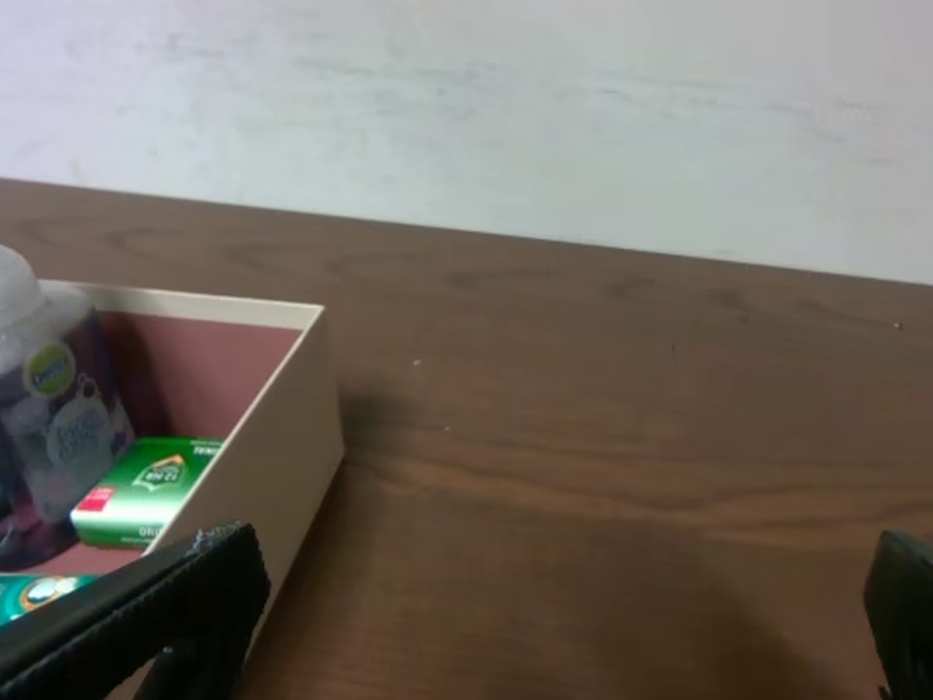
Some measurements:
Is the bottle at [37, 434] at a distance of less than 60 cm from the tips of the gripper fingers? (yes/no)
yes

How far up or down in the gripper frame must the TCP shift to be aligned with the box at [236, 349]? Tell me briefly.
It's 5.4 cm down.

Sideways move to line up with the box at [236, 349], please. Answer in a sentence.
The side-to-side move that centers the gripper on the box at [236, 349] is 15.4 cm to the left.

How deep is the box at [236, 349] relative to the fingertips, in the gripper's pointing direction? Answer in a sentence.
Projected onto the approach axis, the distance from the fingertips to the box at [236, 349] comes to 19.9 cm.

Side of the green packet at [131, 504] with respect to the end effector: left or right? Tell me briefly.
The green packet at [131, 504] lies to the gripper's left.

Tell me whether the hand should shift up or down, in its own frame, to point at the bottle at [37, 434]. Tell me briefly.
The gripper should go down.

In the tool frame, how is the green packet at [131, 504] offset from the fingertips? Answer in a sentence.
Move the gripper 17.9 cm to the left, 9.8 cm down and 13.8 cm forward.

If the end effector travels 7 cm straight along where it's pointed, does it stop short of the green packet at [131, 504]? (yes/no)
yes

